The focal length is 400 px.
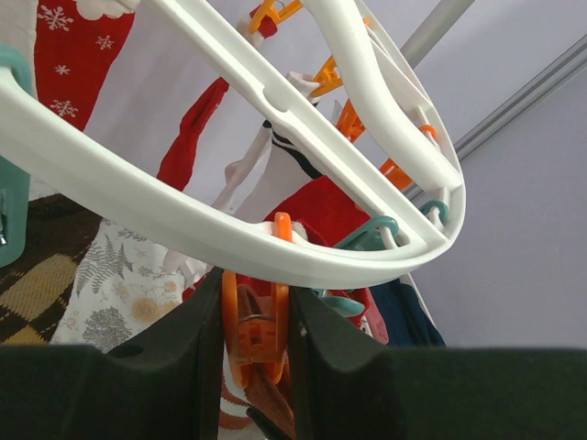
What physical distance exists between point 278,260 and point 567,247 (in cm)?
75.6

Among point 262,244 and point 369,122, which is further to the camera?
point 369,122

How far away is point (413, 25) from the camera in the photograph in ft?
1.890

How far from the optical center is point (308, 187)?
30.4cm

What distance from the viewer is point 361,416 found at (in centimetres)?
4.9

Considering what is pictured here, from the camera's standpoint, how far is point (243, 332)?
124 millimetres

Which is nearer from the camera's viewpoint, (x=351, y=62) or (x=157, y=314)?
(x=351, y=62)

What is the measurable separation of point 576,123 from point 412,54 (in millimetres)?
547

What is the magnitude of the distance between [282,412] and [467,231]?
0.768 meters

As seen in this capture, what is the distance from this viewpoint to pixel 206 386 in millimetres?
85

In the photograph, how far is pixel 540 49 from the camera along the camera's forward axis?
0.712 meters

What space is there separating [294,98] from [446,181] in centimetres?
11.4

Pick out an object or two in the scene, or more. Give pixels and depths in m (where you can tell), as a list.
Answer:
- hanger (102, 179)
- orange clip (251, 341): 0.126 m

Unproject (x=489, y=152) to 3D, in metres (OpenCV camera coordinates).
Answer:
(0.388, -0.134, 0.815)

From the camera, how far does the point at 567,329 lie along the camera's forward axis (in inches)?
26.57

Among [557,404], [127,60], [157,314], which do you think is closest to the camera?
[557,404]

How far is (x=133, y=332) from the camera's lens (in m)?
0.493

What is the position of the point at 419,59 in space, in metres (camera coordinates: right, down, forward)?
(0.105, -0.135, 0.338)
